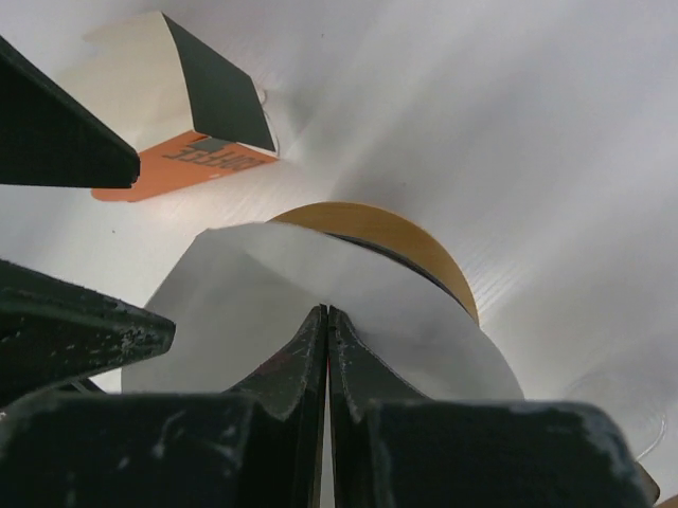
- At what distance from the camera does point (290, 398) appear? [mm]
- It's roughly 71 millimetres from the lens.
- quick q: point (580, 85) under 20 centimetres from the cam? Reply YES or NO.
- NO.
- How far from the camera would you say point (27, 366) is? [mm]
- Maybe 82 millimetres.
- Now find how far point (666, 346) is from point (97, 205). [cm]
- Just about 45.0 centimetres.
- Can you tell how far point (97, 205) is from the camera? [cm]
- About 33.6 centimetres from the camera.
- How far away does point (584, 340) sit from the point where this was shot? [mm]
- 306 millimetres.
